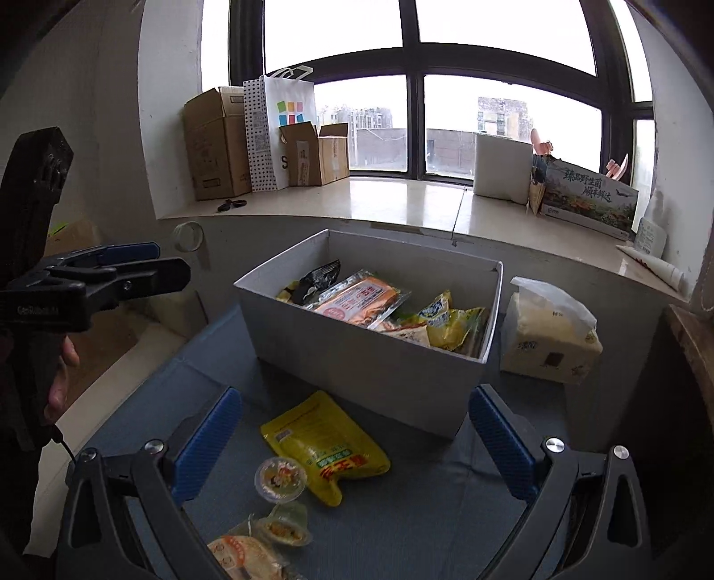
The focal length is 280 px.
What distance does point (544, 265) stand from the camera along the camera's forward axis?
0.357m

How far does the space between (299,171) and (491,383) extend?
0.797 m

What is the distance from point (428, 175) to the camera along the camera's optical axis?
86.4cm

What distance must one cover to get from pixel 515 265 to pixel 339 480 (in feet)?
1.288

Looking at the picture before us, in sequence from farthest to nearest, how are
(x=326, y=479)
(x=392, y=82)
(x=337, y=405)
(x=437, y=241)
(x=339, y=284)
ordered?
(x=392, y=82) > (x=437, y=241) > (x=339, y=284) > (x=337, y=405) > (x=326, y=479)

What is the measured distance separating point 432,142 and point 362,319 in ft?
2.669

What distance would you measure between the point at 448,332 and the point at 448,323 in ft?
0.041

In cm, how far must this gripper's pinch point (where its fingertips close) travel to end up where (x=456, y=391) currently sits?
12.9

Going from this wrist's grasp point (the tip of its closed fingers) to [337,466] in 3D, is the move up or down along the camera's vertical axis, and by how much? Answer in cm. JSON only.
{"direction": "down", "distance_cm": 10.5}

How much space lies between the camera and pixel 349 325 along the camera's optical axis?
0.781 ft

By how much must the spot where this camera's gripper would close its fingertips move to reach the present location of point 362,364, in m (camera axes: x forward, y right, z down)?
(0.128, 0.009, 0.016)

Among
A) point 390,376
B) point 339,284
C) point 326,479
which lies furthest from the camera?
point 339,284

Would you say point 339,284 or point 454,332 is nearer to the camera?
point 454,332

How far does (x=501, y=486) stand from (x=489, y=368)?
16.7 cm

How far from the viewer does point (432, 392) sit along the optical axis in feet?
0.758

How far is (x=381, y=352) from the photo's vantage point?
236 mm

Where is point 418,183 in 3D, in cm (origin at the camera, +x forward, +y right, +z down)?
(78.8, 21.1, -39.8)

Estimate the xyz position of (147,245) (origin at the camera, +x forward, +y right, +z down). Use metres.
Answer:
(0.186, -0.179, -0.056)

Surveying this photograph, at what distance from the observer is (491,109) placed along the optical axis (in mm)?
649

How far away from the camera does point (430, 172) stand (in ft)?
2.863

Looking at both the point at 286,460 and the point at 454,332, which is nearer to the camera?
the point at 286,460

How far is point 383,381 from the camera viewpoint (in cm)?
25.6

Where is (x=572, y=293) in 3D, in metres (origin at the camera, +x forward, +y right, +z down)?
(0.349, 0.370, -0.026)

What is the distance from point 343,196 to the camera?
639mm

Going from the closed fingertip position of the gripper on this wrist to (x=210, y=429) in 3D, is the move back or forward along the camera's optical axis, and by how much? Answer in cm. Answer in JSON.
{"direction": "back", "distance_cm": 5.0}

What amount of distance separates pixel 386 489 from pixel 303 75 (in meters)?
1.094

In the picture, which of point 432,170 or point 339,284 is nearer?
point 339,284
